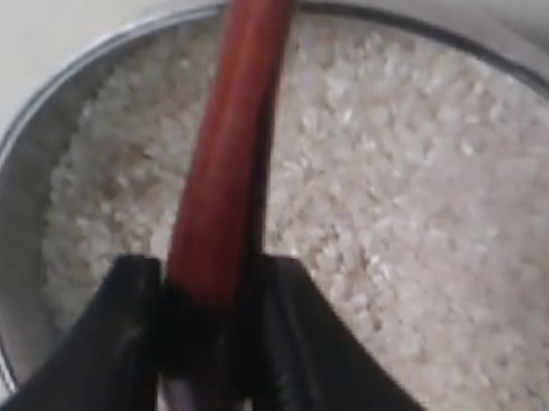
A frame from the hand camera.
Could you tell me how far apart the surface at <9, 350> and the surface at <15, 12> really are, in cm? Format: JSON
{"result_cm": 8.9}
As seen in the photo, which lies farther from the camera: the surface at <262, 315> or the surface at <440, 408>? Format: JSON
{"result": "surface at <440, 408>"}
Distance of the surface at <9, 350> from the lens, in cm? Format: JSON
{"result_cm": 18.4}
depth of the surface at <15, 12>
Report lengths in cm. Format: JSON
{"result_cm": 21.2}
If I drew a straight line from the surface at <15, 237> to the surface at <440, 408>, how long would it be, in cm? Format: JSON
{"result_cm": 9.8}
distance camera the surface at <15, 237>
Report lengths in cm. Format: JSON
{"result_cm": 17.7}
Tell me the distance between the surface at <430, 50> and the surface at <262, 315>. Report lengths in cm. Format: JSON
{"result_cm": 6.6}
